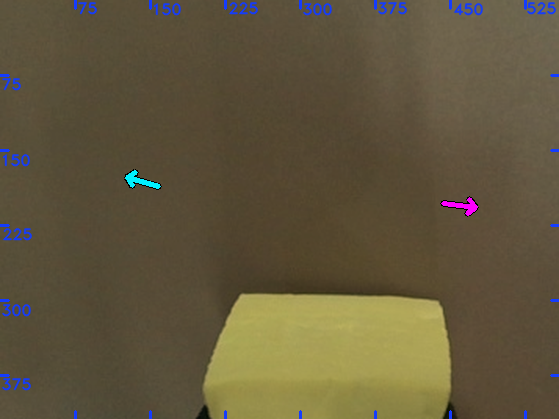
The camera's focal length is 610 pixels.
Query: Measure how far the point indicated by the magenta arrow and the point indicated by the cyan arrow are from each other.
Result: Just about 11 cm.
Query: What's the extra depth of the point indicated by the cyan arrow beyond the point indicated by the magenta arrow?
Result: 3 cm, approximately.
